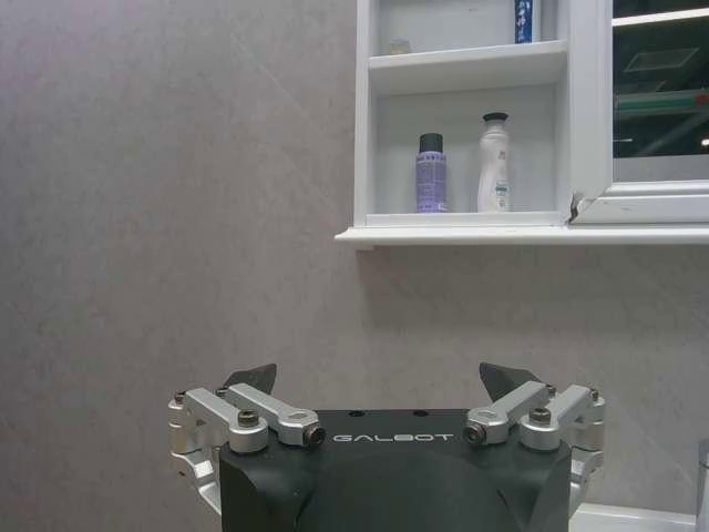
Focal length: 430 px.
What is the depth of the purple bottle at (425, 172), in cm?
60.2
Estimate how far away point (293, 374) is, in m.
0.719
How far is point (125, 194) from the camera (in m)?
0.799
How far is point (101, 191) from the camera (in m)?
0.810
